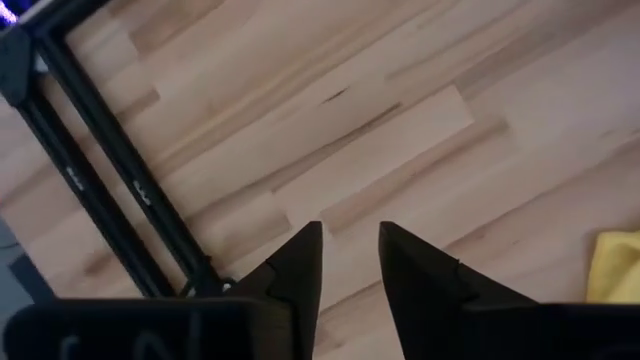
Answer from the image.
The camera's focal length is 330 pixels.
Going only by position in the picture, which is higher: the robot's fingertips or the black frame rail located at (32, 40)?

the black frame rail located at (32, 40)

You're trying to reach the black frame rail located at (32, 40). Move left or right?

left

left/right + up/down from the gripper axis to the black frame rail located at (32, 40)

29.7 cm left, then 8.0 cm up

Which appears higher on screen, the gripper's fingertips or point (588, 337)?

the gripper's fingertips

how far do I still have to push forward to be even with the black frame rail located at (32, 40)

24.9 cm

